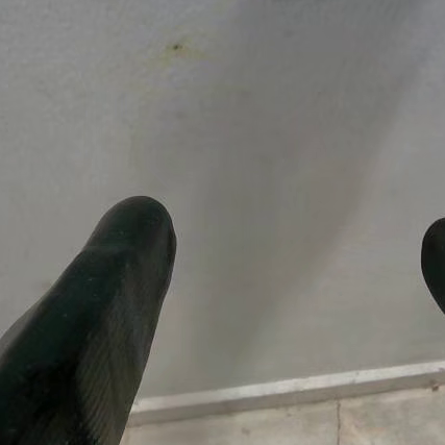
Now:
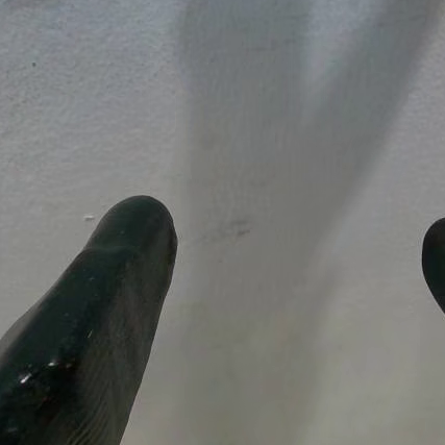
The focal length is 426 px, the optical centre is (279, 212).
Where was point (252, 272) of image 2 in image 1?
[327, 60]
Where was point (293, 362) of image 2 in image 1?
[342, 197]
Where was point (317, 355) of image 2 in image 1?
[370, 195]
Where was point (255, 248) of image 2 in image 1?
[339, 22]
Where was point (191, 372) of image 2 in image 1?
[229, 182]
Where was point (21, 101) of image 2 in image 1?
out of view
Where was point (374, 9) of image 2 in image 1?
out of view
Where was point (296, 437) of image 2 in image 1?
[322, 285]
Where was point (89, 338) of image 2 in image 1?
on the gripper
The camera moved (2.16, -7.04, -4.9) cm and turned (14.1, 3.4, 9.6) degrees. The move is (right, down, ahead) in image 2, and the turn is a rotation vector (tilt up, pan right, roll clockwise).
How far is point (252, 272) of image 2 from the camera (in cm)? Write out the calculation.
Match in image 1: (327, 60)
Lens distortion: small
With the camera's turn undone = (327, 60) rotated by (-14.1, -3.4, -9.6) degrees = (284, 167)
Parallax in y = 167 - 272 = -105 px
Pixels from centre = 167 - 212 = -45 px
Depth = (focal length * move down - pixels from centre * move ahead) / parallax = (426 * (-7.04) - (-45) * (-4.9)) / (-105) = (-2999.04 - 220.5) / (-105) = -3219.54 / (-105) = 30.7 cm
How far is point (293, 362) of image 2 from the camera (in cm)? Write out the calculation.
Match in image 1: (342, 197)
Lens distortion: small
With the camera's turn undone = (342, 197) rotated by (-14.1, -3.4, -9.6) degrees = (323, 294)
Parallax in y = 294 - 362 = -68 px
Pixels from centre = 294 - 212 = 82 px
Depth = (focal length * move down - pixels from centre * move ahead) / parallax = (426 * (-7.04) - 82 * (-4.9)) / (-68) = (-2999.04 - (-401.8)) / (-68) = -2597.24 / (-68) = 38.2 cm
